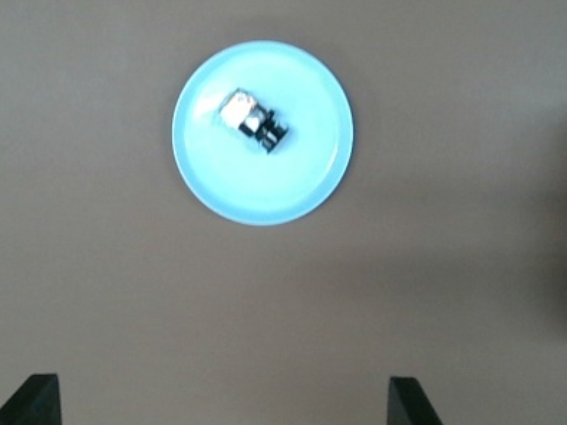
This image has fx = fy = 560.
For the blue plate at pixel 305,170, is its width over 100 millimetres?
A) No
B) Yes
B)
What distance is there between the blue plate at pixel 305,170 and the switch at pixel 254,121?
A) 36 millimetres
B) 74 millimetres
B)
